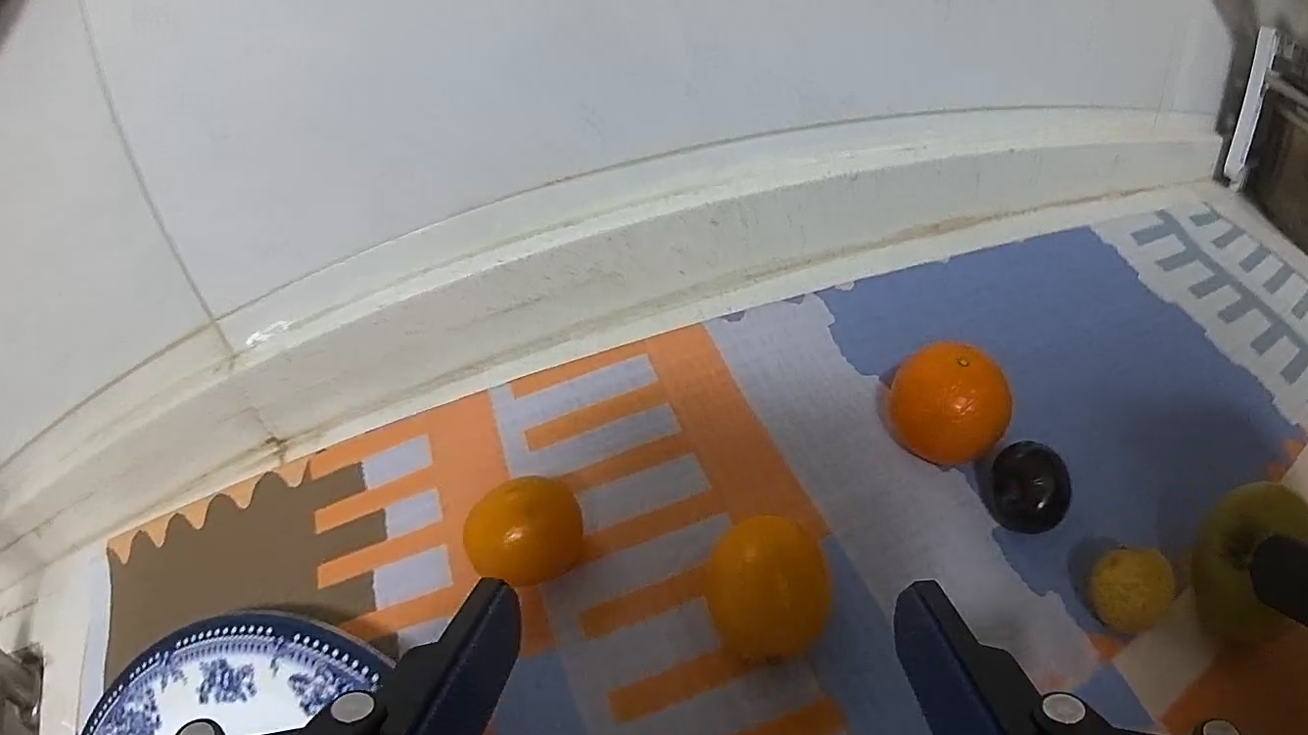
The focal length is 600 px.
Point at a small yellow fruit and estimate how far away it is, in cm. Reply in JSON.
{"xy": [1130, 587], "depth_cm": 12.9}
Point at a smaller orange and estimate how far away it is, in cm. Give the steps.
Location: (523, 529)
Edge pixels: (514, 479), (532, 585)
Size in pixels = √((532 − 514)² + (585 − 479)²) = 108 px
Physical size ≈ 3.0 cm
Depth = focal length × physical size ÷ size in pixels = 600 × 3.0 ÷ 108 = 16.7 cm
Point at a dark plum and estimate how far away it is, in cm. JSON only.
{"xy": [1029, 487], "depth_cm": 15.5}
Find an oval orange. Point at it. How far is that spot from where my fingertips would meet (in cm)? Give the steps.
Where the fingertips would meet: at (705, 585), depth ≈ 13.1 cm
Oval orange: at (769, 587), depth ≈ 13.6 cm
Ahead = object depth − fingertip depth = 13.6 − 13.1 = 0.5 cm
Right of the fingertips ≈ 1.5 cm
Down from the fingertips ≈ 0.2 cm
Distance = √(ahead² + right² + down²) = √(0.5² + 1.5² + 0.2²) = 1.6 cm
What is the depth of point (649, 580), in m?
0.167
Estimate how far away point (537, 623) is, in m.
0.159
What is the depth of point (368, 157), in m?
0.172
